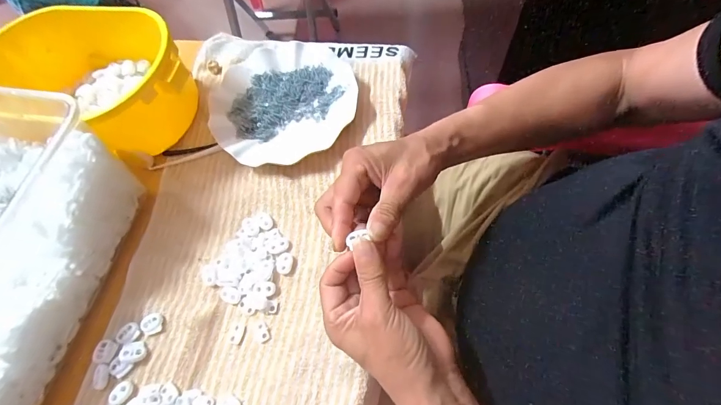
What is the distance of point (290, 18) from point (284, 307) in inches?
45.25

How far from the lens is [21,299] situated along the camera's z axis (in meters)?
0.31

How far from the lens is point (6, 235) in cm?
31.4

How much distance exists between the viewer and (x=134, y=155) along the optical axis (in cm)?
41.9

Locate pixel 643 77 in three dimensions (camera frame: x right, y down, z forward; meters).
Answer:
(0.259, -0.115, 0.316)

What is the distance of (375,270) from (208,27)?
1.80 meters

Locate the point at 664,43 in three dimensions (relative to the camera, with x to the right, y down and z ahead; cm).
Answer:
(28.6, -15.0, 32.5)

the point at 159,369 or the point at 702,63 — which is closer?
the point at 702,63

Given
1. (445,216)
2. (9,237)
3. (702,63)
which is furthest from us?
(445,216)

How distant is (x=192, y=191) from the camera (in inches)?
16.28

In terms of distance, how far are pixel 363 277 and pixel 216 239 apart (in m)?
0.20

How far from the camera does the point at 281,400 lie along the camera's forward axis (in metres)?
0.31

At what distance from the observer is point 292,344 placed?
1.084 ft

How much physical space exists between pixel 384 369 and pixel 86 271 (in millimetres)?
308

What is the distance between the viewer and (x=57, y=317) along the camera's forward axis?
32.1cm

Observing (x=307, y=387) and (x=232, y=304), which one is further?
(x=232, y=304)

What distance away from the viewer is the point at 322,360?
323mm

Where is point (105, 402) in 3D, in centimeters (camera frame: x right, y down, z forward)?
(-23.9, 18.7, 32.3)

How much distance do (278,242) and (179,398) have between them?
0.17 m

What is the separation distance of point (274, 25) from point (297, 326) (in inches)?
46.70

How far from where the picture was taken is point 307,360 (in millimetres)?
324

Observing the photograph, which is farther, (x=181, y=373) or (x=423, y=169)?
(x=181, y=373)

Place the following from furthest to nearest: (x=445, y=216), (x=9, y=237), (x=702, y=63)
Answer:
(x=445, y=216) → (x=9, y=237) → (x=702, y=63)
